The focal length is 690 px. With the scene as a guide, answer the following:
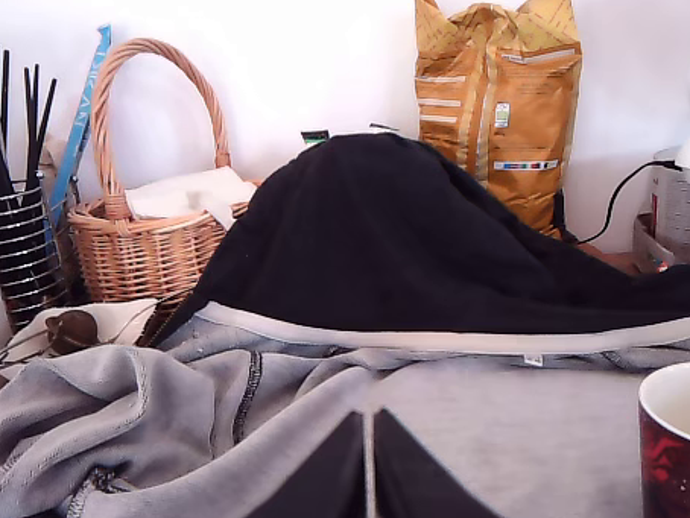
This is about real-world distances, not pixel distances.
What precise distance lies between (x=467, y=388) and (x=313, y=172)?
19.4cm

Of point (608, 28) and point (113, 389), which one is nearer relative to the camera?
point (113, 389)

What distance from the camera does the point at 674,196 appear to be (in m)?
0.565

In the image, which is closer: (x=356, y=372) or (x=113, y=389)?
(x=113, y=389)

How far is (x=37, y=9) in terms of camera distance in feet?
2.147

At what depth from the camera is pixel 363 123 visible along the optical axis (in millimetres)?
677

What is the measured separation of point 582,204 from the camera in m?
0.692

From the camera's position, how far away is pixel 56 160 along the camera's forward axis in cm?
68.0

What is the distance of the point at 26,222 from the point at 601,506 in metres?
0.491

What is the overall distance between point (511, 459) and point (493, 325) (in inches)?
4.60

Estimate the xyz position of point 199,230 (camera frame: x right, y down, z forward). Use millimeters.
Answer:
(-125, -25, 591)

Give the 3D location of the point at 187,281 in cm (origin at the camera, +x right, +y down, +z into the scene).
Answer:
(-13.7, 2.0, 59.7)

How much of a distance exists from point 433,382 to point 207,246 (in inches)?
9.18

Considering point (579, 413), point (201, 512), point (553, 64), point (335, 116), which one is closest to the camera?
point (201, 512)

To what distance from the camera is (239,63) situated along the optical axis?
2.177 ft

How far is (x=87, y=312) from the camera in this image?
1.808ft

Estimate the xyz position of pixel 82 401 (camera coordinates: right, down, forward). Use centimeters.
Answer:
(-16.1, 8.8, 42.2)

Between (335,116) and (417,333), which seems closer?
(417,333)

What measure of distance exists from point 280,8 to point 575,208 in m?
0.347

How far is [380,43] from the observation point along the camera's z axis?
65.2 cm

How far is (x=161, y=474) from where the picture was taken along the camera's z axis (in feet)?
1.297

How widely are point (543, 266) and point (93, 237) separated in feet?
1.225

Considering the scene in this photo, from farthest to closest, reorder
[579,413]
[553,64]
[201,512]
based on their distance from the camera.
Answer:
1. [553,64]
2. [579,413]
3. [201,512]
